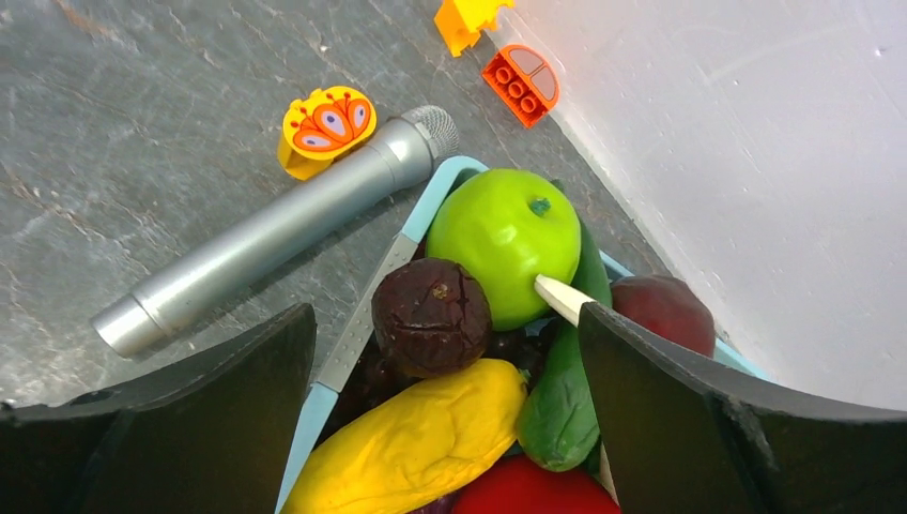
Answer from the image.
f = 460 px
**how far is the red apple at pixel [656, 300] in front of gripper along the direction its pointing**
5.1 cm

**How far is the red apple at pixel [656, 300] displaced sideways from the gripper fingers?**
right by 10.6 cm

